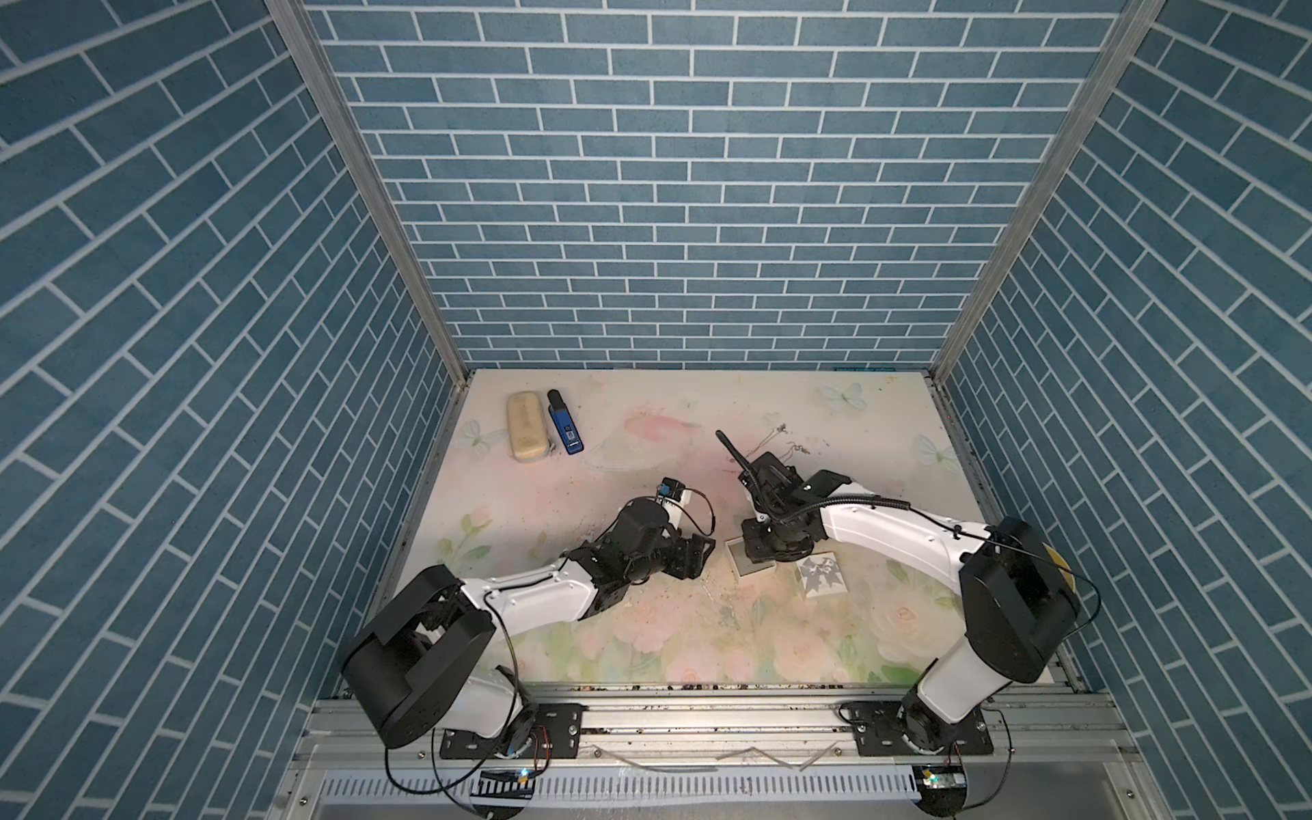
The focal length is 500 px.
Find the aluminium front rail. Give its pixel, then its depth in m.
(653, 751), 0.744 m
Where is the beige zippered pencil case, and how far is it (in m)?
(527, 430), 1.076 m
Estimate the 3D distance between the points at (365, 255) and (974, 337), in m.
1.268
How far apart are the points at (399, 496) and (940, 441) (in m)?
1.158
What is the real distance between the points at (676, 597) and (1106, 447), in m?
0.737
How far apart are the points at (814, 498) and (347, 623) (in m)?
0.804
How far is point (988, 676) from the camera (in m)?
0.531
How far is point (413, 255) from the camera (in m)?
1.008
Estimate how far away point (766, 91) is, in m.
0.797
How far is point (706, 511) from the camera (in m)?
0.755
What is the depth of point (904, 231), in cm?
99.2
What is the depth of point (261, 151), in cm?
68.2
